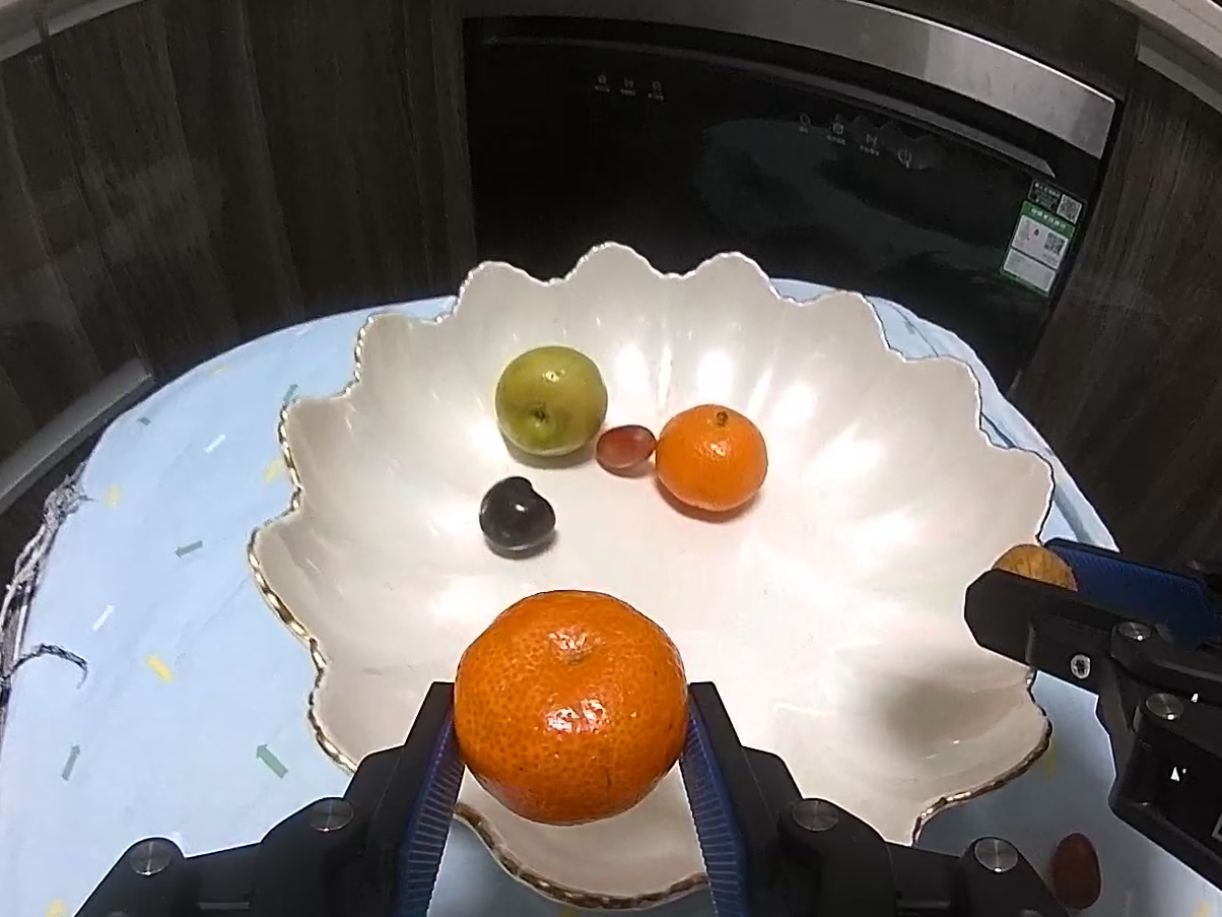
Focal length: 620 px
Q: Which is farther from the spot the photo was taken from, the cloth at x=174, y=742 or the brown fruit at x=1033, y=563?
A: The cloth
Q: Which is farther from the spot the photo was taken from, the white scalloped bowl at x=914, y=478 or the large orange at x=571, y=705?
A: The white scalloped bowl
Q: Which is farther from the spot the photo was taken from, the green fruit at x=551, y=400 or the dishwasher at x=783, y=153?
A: The dishwasher
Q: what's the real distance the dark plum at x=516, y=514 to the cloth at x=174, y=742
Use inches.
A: Around 6.2 in
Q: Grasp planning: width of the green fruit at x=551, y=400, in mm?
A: Around 47 mm
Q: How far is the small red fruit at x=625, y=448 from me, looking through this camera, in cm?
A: Around 25.6 cm
